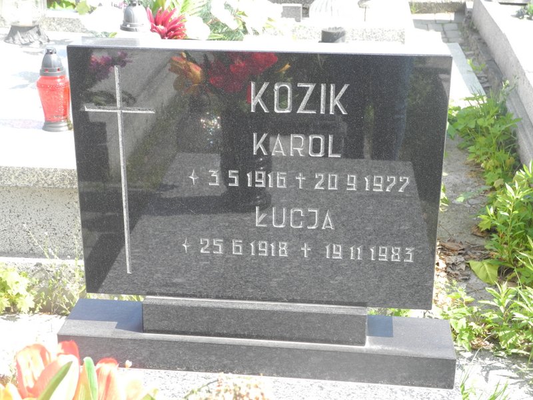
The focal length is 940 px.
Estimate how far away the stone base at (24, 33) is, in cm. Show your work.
Edges: (4, 39), (49, 39)
Physical span ≈ 17.3 cm
Span in pixels = 49 - 4 = 45 px
Depth = focal length × physical span / span in pixels = 940 × 17.3 / 45 = 361.4 cm
